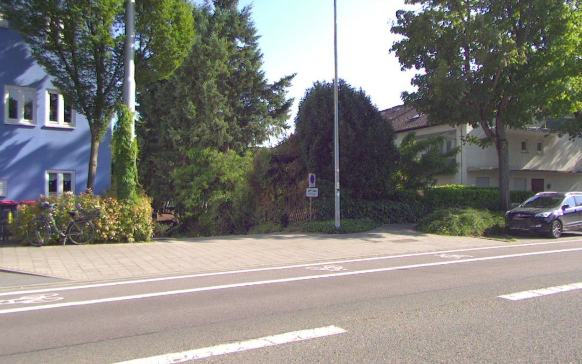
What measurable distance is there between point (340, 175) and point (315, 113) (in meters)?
2.84

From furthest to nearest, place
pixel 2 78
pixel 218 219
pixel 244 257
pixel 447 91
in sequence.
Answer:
pixel 218 219 → pixel 447 91 → pixel 2 78 → pixel 244 257

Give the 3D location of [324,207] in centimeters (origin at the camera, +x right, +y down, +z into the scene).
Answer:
(144, 106, 1997)

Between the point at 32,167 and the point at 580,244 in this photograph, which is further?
the point at 32,167

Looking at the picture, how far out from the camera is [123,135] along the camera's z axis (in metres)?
13.3

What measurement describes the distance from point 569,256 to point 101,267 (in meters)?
10.5

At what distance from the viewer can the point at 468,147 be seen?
32.9m

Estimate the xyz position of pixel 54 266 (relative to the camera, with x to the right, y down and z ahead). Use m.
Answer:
(-4.91, 1.69, 9.21)

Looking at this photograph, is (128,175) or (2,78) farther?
(2,78)

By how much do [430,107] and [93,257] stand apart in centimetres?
1593

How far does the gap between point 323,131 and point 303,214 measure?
3611mm

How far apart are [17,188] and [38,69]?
4010mm

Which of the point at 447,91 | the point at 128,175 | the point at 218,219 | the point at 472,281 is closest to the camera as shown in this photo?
the point at 472,281

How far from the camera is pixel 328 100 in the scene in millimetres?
20606

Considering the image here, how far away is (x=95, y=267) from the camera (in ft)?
30.9

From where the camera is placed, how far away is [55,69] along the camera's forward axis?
43.5 feet

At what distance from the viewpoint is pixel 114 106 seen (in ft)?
43.8

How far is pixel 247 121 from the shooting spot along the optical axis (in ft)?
100

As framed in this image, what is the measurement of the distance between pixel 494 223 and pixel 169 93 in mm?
24284

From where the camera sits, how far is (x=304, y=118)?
20.8 m

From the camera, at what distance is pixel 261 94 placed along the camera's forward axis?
109 feet

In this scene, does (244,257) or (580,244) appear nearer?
(244,257)

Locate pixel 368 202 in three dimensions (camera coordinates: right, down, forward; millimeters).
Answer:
(3602, 903, 21580)
